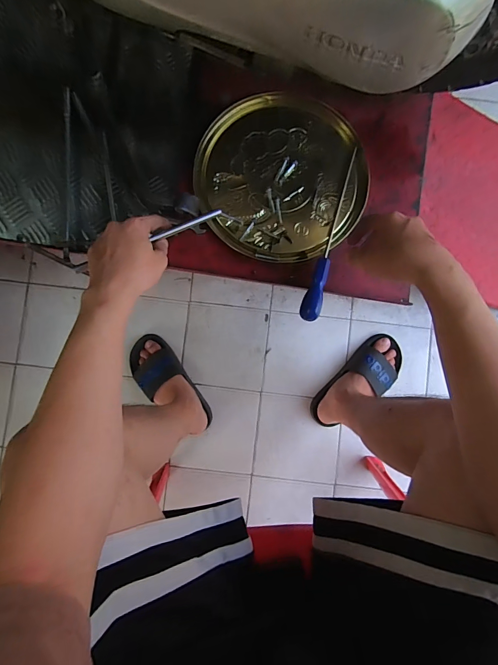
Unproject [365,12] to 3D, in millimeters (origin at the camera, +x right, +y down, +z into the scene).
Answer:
(87, -238, 258)

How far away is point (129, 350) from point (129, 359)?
22 mm

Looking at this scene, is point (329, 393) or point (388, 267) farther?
point (329, 393)

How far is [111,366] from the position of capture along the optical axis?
328 mm

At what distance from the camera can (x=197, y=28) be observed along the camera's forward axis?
0.304m

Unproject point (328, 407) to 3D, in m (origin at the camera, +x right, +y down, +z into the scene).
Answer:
(0.174, 0.165, 0.764)

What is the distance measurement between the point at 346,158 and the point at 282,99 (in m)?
0.136

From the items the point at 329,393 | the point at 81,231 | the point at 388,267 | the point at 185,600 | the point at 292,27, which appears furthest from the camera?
the point at 329,393

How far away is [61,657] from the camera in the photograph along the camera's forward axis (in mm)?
195

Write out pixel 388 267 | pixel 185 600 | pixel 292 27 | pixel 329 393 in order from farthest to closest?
pixel 329 393 → pixel 185 600 → pixel 388 267 → pixel 292 27

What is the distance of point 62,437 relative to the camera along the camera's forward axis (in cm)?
27.6

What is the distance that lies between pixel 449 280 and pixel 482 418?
12.2cm

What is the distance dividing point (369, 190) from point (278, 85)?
21.5 cm

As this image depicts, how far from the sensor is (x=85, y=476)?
267 millimetres

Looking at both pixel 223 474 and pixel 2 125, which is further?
pixel 223 474

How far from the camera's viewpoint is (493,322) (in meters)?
0.307

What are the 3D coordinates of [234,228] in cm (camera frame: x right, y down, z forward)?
(-2.3, -15.9, 53.3)

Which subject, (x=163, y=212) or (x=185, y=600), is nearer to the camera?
(x=185, y=600)

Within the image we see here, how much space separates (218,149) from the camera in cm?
54.4

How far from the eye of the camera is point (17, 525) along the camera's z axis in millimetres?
238

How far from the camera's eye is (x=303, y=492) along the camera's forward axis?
0.832 m

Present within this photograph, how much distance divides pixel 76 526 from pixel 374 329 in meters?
0.749

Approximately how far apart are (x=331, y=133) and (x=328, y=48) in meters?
0.272
